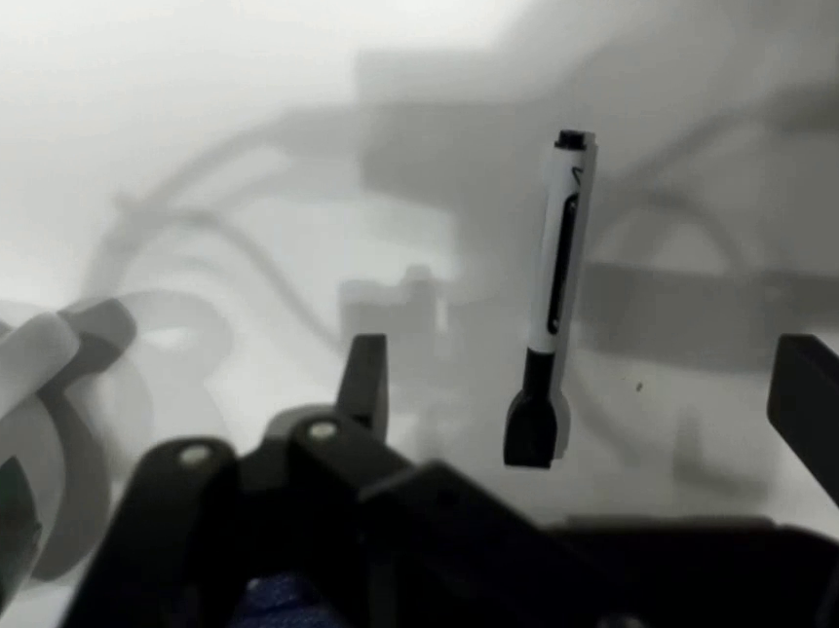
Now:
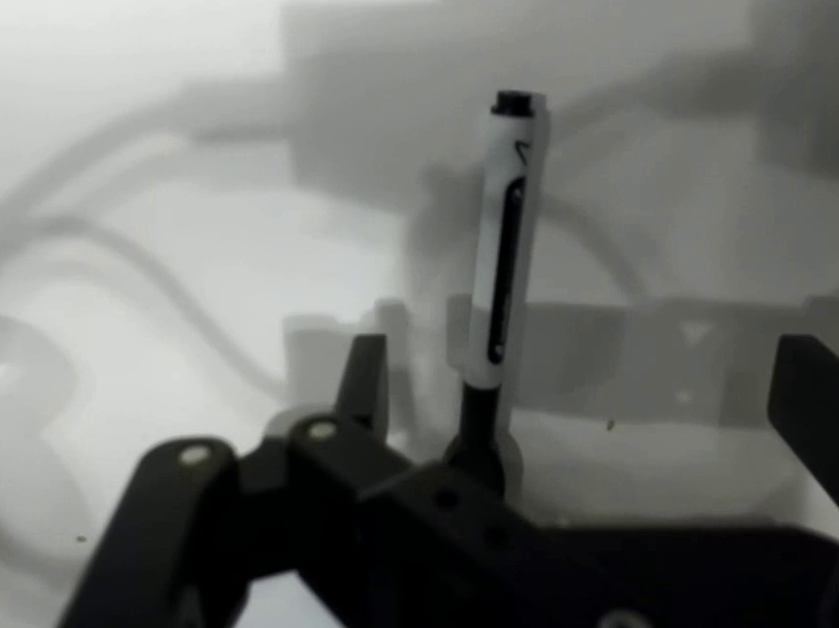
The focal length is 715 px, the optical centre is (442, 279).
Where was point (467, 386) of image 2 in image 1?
[529, 349]
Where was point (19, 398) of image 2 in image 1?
[190, 356]
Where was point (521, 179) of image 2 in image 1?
[576, 195]
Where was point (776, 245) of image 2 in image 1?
[769, 246]
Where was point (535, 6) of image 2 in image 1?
[588, 69]
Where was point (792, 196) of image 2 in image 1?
[781, 209]
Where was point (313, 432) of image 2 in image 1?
on the gripper
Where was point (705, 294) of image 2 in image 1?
[714, 283]
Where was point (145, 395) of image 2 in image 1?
[284, 355]
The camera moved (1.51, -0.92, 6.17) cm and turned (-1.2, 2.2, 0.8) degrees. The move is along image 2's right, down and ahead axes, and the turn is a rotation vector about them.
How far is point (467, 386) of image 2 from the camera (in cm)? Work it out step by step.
Same point in image 1: (529, 349)
Lens distortion: small
Corrected for the turn = (529, 349) rotated by (1.2, -2.2, -0.8) degrees = (502, 333)
Disparity in y = 333 - 386 = -53 px
Pixels from centre = 333 - 279 = 54 px
Depth = (focal length * move down - pixels from centre * move ahead) / disparity = (715 * (-0.92) - 54 * 6.17) / (-53) = (-657.8 - 333.18) / (-53) = -990.98 / (-53) = 18.7 cm
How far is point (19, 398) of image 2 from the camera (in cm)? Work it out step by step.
Same point in image 1: (190, 356)
Lens distortion: small
Corrected for the turn = (190, 356) rotated by (1.2, -2.2, -0.8) degrees = (160, 346)
Disparity in x = 160 - 19 = 141 px
Pixels from centre = 160 - 442 = -282 px
Depth = (focal length * move right - pixels from centre * move ahead) / disparity = (715 * 1.51 - (-282) * 6.17) / 141 = (1079.65 - (-1739.94)) / 141 = 2819.59 / 141 = 20.0 cm
